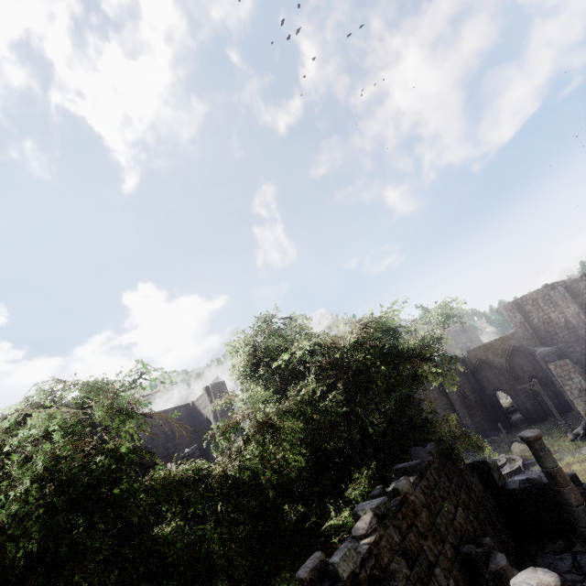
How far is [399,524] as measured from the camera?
6.27m

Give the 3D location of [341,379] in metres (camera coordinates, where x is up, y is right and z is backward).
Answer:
(-2.72, 1.54, -9.20)

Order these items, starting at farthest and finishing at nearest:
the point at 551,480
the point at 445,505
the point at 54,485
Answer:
1. the point at 551,480
2. the point at 445,505
3. the point at 54,485

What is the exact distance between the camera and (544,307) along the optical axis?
1390 inches

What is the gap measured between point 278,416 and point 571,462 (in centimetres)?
2232

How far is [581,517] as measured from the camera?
27.0 ft

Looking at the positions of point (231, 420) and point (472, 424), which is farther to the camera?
point (472, 424)

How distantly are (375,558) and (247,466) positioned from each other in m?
5.41

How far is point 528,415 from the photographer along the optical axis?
3481 centimetres

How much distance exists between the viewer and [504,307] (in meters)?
37.2

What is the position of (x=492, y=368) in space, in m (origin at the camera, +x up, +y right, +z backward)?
(-9.61, 25.34, -37.28)

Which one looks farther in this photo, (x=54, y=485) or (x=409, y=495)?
(x=409, y=495)

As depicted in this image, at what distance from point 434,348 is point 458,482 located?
4.29 m

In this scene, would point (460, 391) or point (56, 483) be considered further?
point (460, 391)

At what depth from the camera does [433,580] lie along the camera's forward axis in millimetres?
6023

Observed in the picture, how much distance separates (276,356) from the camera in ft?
34.6

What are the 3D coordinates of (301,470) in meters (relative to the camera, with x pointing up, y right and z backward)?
(-6.47, 0.32, -10.70)

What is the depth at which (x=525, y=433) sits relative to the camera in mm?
9305

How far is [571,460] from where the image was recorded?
19.1m

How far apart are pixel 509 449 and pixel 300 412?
94.8ft

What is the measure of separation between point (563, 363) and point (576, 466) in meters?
7.59

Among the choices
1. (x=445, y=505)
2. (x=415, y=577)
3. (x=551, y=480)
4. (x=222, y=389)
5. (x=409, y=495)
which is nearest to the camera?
(x=415, y=577)

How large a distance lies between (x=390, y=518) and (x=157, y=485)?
5854 millimetres
